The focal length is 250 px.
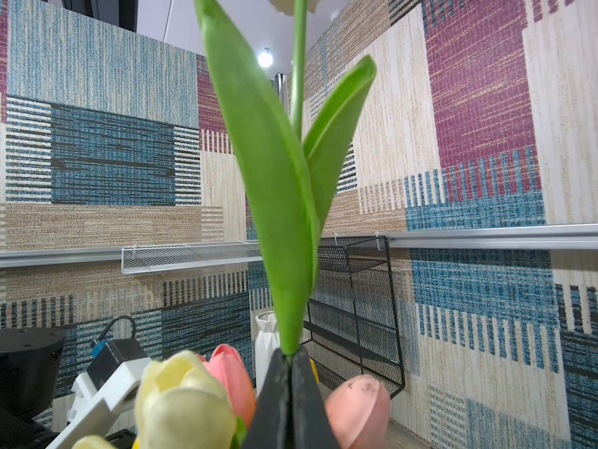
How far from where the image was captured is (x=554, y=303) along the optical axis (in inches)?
15.04

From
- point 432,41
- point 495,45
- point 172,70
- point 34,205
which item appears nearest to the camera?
point 495,45

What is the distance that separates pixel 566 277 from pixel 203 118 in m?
0.84

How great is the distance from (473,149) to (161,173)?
71.0cm

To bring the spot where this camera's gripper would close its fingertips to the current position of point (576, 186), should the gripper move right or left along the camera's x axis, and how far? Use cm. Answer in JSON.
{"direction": "right", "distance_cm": 37.7}

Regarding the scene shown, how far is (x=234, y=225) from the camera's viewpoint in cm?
78.8

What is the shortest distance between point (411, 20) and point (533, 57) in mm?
233

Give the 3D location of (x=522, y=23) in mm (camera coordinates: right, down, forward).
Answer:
(325, -275, 379)

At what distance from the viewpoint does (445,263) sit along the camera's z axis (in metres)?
0.50

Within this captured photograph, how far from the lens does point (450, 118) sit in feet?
1.53

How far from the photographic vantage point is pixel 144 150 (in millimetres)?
649

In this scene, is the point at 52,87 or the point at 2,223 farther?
the point at 52,87

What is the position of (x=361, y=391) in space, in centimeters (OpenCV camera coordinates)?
(3.6, 9.0, 14.8)

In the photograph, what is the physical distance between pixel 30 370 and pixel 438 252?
1.929 ft

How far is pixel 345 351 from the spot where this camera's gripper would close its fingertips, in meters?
0.65

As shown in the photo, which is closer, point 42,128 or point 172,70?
point 42,128

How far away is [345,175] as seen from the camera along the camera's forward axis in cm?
67.9

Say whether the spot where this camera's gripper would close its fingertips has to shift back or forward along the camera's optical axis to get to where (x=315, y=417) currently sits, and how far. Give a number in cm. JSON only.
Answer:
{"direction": "back", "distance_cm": 3.1}

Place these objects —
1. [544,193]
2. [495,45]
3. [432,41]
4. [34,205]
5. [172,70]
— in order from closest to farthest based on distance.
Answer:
[544,193] → [495,45] → [432,41] → [34,205] → [172,70]

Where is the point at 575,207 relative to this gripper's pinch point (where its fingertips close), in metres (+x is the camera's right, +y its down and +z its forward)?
(0.377, -0.072, 0.261)

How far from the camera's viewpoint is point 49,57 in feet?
1.79

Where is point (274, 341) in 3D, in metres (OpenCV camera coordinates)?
(-0.050, 0.217, 0.503)

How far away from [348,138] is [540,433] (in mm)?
563

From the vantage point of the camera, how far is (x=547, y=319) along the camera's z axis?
1.274ft

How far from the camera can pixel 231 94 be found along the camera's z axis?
6.8 centimetres

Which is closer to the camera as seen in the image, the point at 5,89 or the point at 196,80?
the point at 5,89

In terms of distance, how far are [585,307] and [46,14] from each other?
3.685 ft
